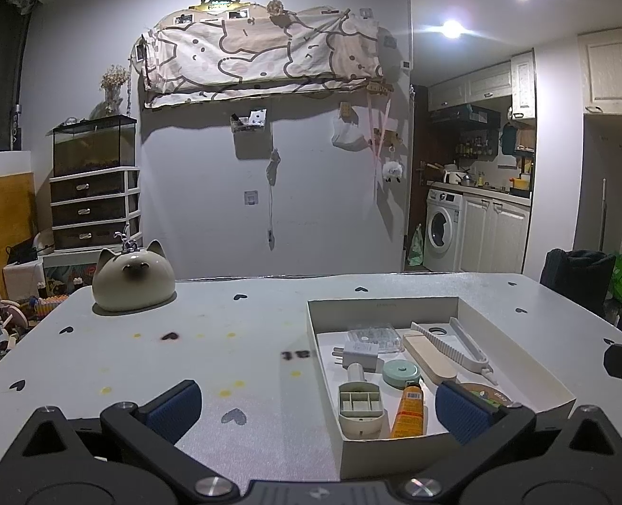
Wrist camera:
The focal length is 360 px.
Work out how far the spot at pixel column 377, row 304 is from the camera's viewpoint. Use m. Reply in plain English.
I'd say 0.56 m.
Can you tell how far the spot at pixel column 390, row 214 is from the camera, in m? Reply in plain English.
Roughly 1.50 m.
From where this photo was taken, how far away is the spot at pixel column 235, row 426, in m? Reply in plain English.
0.33 m or so.
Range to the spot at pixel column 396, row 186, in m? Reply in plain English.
The camera is 1.47 m from the spot at pixel column 396, row 186.
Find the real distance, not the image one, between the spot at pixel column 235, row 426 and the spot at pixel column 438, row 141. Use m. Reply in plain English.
Roughly 3.75 m.
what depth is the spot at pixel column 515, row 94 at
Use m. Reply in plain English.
The spot at pixel column 515, row 94 sits about 2.02 m away.
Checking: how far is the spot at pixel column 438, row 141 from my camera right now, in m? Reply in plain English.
Somewhere near 3.51 m.
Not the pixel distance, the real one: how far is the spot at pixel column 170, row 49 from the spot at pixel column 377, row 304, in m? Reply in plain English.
About 1.29 m.
